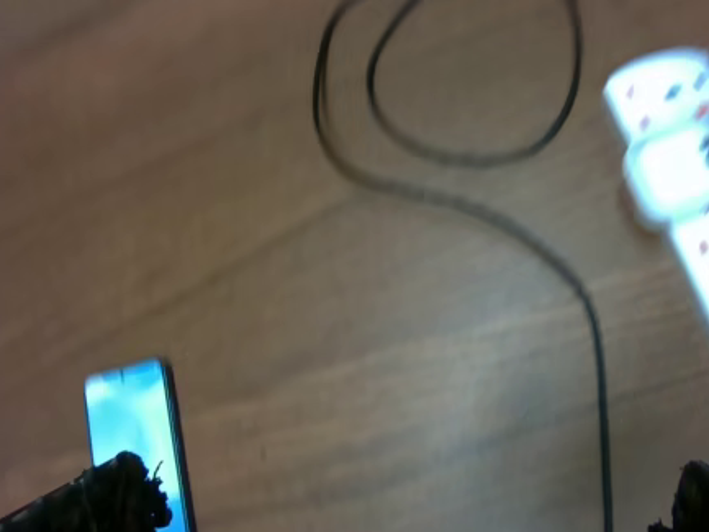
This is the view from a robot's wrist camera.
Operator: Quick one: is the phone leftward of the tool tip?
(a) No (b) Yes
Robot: b
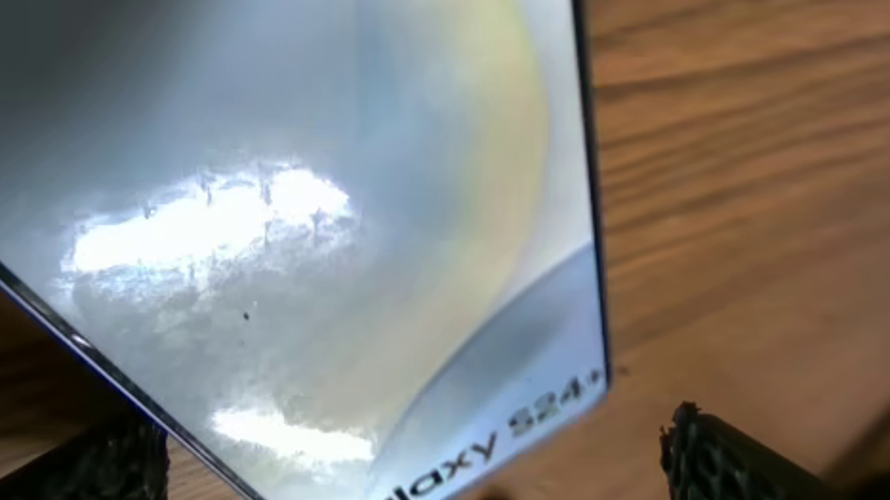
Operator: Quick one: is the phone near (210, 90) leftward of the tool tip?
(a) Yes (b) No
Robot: a
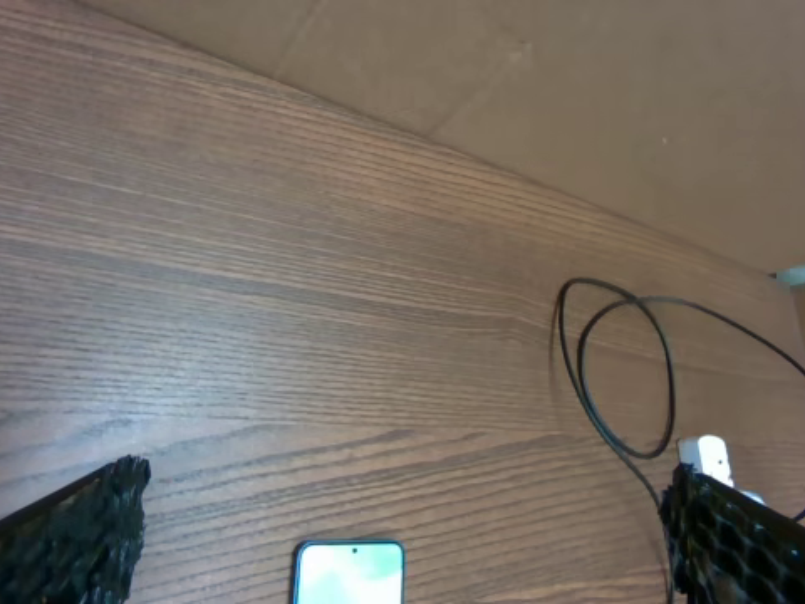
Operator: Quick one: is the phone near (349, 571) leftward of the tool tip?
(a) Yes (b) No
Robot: a
